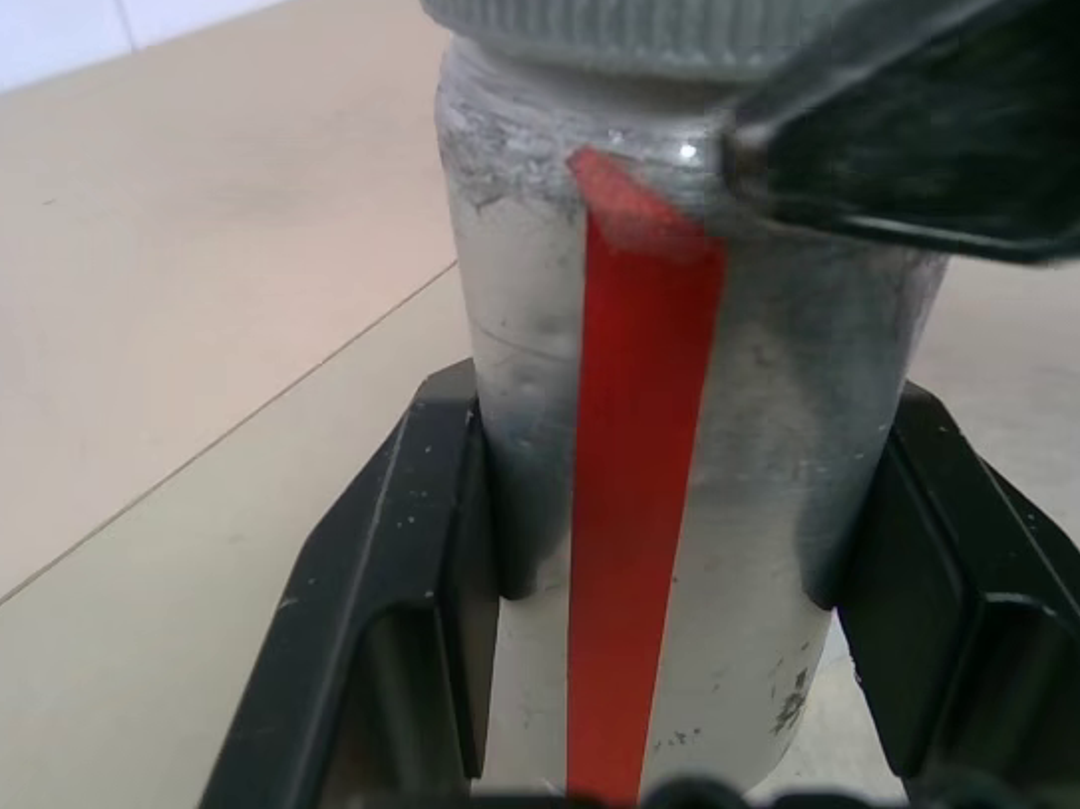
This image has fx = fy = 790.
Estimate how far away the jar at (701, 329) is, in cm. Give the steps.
True span ≈ 3.7 cm
Endpoints: (472, 329), (919, 329)
Span in pixels = 919 - 472 = 447 px
Distance from the camera = focal length × true span / span in pixels = 790 × 3.7 / 447 = 6.5 cm
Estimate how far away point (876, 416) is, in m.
0.07
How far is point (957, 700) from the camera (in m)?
0.06
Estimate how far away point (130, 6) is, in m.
0.53
